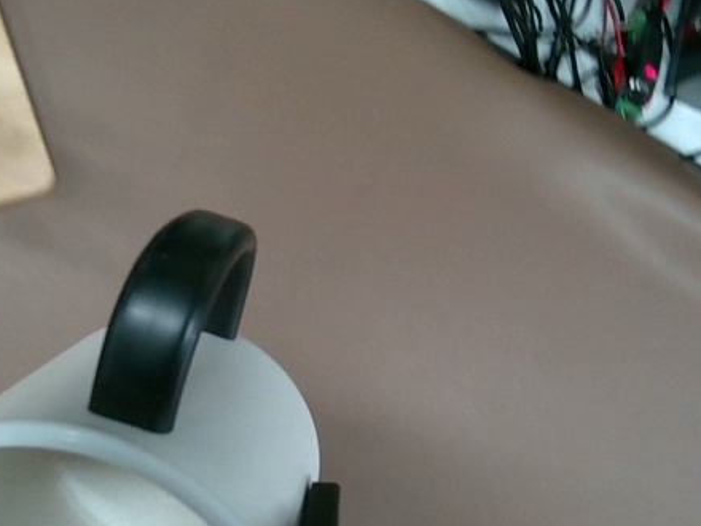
**Work out how far the black loop handle is from the camera's viewpoint. Use meters. Answer in JSON.**
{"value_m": 0.112}

**Would you say point <35, 164> is behind point <545, 384>, depth-wise, from the camera's view? Answer in JSON.**
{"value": false}

**What is the depth value of point <196, 11>? Use meters. Answer in JSON.**
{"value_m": 0.493}

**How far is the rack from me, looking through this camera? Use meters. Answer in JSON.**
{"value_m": null}

